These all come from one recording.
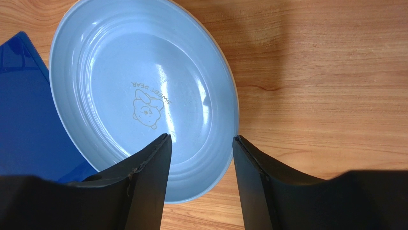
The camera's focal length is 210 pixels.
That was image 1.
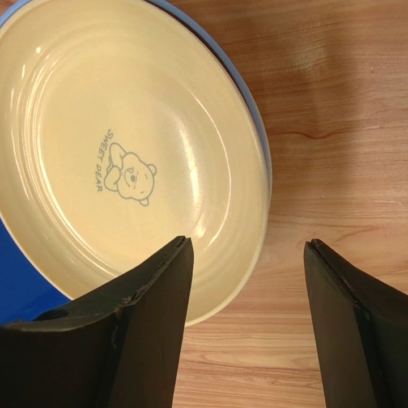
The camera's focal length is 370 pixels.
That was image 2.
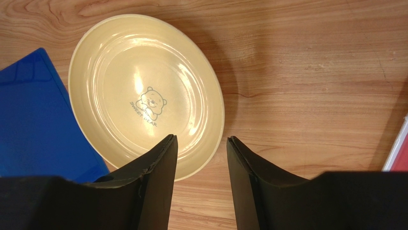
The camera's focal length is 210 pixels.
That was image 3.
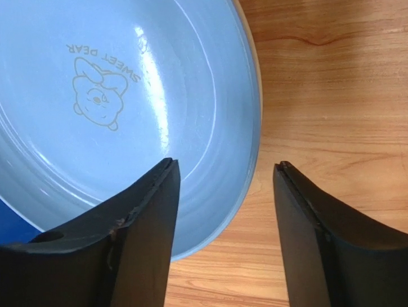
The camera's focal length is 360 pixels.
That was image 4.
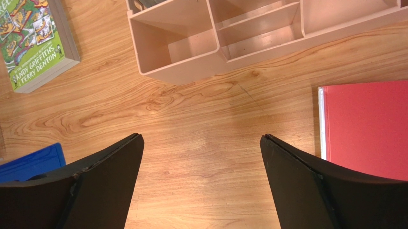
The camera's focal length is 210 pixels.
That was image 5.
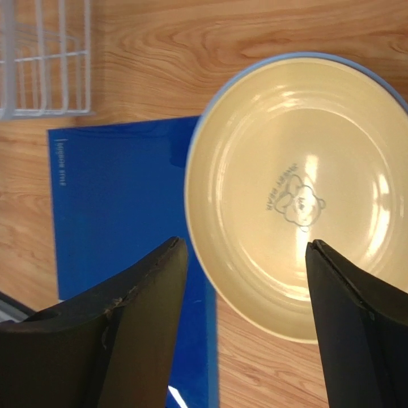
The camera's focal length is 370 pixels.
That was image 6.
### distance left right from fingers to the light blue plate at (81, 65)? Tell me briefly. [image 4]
For the light blue plate at (81, 65): 0.077 meters left.

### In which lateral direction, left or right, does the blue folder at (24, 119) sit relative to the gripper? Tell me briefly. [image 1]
For the blue folder at (24, 119), it's left.

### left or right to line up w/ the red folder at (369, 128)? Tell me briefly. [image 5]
Right, I think.

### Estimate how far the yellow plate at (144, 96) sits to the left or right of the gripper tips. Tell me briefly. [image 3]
Should be 0.070 meters left.

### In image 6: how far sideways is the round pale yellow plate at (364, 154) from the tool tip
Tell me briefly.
0.085 meters right, roughly.

